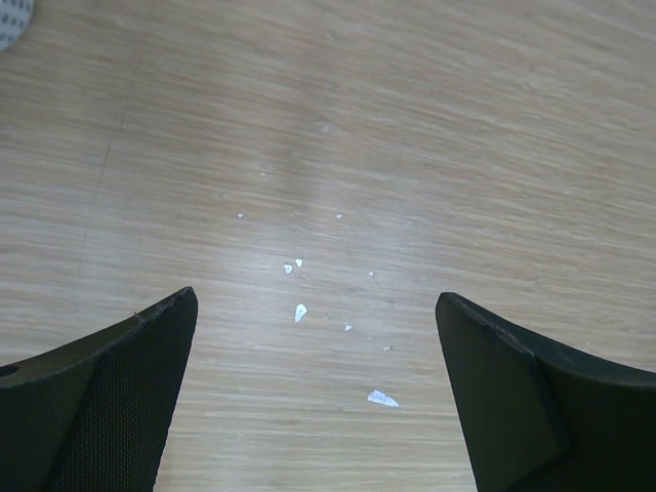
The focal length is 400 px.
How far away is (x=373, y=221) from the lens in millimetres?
347

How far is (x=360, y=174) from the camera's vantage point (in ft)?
1.10

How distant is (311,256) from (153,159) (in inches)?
5.67

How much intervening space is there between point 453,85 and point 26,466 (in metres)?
0.36

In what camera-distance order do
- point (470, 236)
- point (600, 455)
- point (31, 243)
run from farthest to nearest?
point (470, 236), point (31, 243), point (600, 455)

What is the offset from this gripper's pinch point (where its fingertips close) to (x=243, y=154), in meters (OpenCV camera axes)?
(-0.063, -0.091, 0.162)

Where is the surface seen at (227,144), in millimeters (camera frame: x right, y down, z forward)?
(-78, -80, 308)

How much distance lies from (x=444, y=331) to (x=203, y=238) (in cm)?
23.0

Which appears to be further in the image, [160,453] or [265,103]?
[265,103]

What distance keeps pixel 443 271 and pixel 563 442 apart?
307mm

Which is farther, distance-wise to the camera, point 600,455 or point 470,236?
point 470,236

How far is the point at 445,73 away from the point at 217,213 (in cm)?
21.9

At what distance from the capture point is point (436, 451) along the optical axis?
419mm

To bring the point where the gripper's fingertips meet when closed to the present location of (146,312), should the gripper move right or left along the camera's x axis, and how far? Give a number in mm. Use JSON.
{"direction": "left", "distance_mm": 50}

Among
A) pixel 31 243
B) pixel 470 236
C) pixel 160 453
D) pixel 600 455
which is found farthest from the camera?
pixel 470 236

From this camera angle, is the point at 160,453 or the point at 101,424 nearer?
the point at 101,424

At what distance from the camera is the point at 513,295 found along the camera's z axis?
396 millimetres

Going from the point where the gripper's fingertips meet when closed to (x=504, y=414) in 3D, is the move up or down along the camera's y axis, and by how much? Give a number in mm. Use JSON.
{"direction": "down", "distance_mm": 22}

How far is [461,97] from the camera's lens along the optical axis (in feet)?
1.11

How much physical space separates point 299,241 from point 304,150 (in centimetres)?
7.4

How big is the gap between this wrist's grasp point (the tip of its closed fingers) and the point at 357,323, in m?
0.22

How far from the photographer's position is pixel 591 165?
38.2 cm

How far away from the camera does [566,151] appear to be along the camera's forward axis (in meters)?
0.37

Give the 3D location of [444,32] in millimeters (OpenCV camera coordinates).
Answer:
(94, -175, 324)

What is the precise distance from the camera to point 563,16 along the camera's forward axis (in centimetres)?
34.3

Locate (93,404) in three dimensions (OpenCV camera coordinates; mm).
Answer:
(-47, 31, 80)

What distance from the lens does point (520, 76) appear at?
0.35 m
